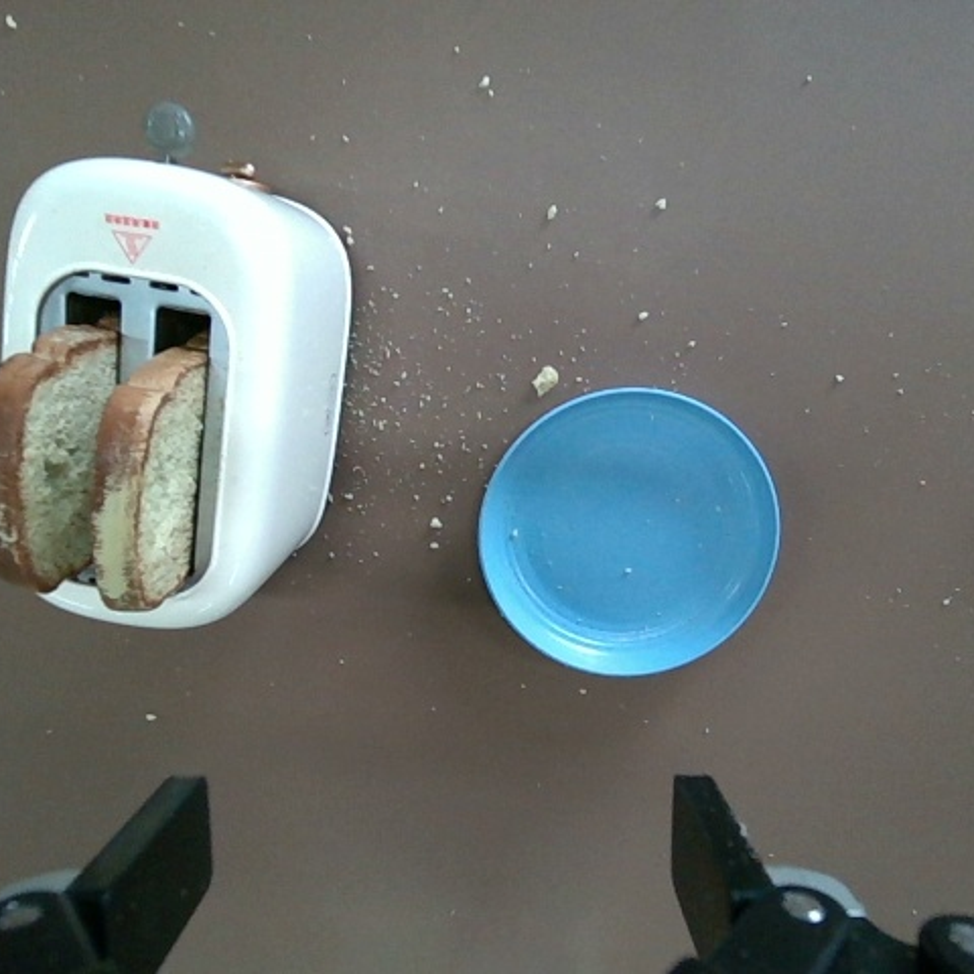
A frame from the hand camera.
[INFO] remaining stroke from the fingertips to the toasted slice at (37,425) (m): 0.153
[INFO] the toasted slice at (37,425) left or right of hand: left
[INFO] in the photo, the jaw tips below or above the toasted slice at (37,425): below
